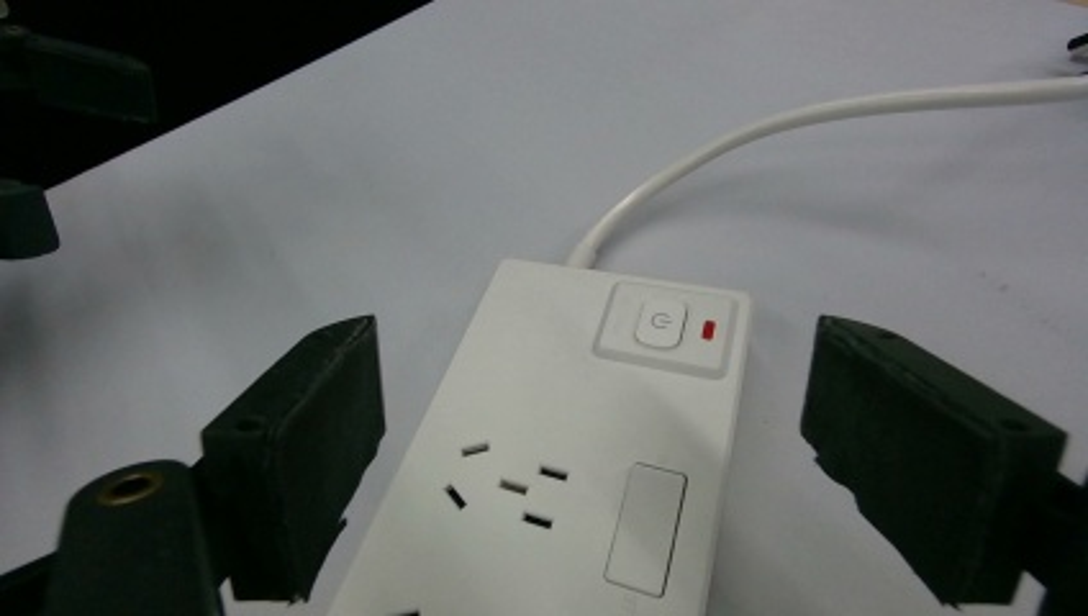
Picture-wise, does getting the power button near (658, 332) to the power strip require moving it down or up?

down

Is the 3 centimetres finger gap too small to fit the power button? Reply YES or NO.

NO

